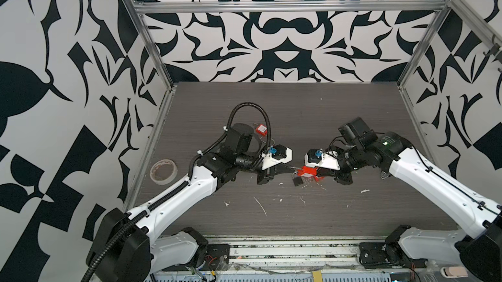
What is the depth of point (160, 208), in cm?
45.7
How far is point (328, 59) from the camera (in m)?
1.19
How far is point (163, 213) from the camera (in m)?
0.45
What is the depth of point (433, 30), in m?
1.03
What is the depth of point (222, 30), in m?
1.07
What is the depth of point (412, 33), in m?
1.08
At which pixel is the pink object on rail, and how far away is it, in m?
(452, 272), 0.702 m
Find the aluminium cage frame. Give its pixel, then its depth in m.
(446, 3), 0.939 m
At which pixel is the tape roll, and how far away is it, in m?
(175, 169), 0.927 m
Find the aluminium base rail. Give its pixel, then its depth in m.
(222, 266), 0.732 m
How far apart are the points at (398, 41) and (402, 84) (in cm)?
26.1
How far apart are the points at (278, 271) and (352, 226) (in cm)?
28.0
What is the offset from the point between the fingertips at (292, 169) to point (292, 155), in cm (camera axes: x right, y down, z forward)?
-0.7, -6.1, -8.9
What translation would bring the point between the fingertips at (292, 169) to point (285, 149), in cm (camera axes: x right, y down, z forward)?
-2.5, -7.5, -9.6
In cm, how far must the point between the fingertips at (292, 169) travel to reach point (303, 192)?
21.0
